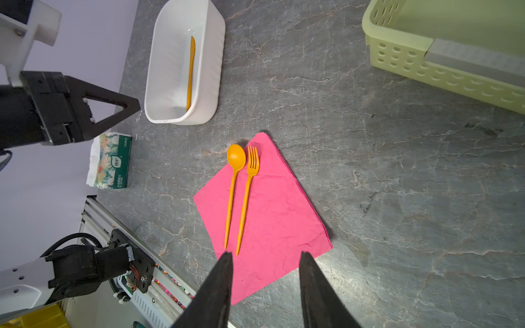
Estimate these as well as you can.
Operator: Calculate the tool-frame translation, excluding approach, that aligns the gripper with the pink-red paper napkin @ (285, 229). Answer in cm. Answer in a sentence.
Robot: It's 3.3 centimetres to the right and 13.1 centimetres down.
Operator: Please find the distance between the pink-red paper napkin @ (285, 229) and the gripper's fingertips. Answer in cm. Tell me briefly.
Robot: Something like 19.7 centimetres.
